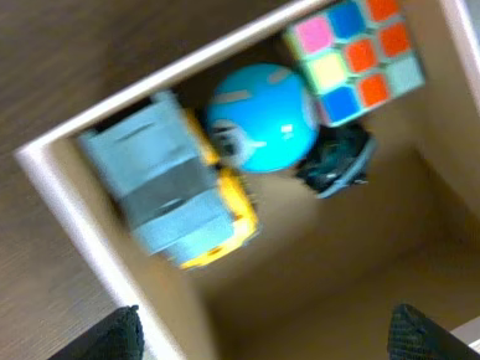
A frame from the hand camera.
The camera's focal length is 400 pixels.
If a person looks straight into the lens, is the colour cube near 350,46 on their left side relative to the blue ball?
yes

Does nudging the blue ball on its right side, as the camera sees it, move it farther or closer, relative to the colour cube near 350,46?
farther

